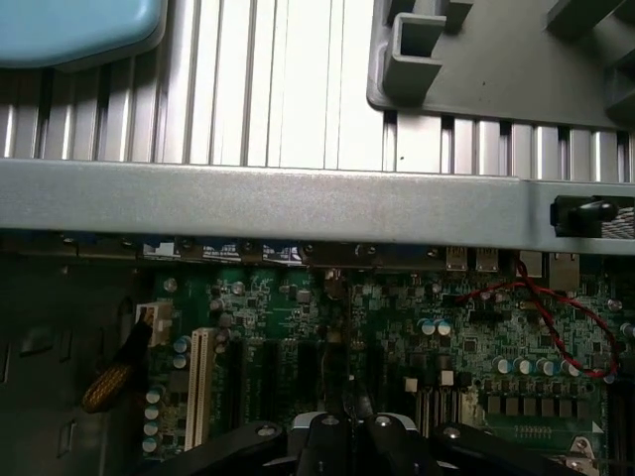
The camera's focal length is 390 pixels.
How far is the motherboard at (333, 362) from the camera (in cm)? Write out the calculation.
Physical size ≈ 25.4 cm
Opposite edges: (149, 357), (578, 370)
Size in the image = √((578 − 149)² + (370 − 357)²) = 429 px
Depth = focal length × physical size ÷ size in the image = 390 × 25.4 ÷ 429 = 23.1 cm
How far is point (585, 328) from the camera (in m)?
0.235
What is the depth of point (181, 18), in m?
0.265
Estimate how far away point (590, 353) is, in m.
0.234
